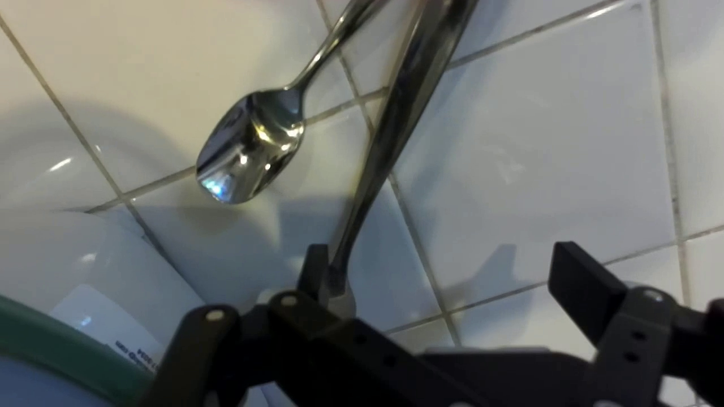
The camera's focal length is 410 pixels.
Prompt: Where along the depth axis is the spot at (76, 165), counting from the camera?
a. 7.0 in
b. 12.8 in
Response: a

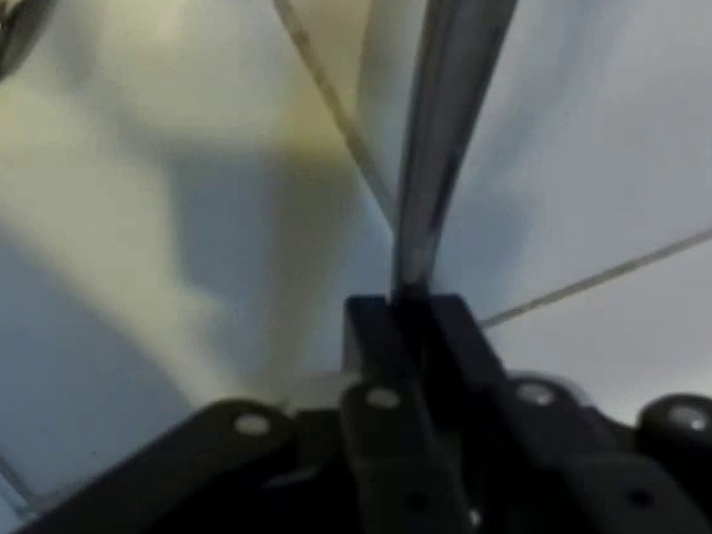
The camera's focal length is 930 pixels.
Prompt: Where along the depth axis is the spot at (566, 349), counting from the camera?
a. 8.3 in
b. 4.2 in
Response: a

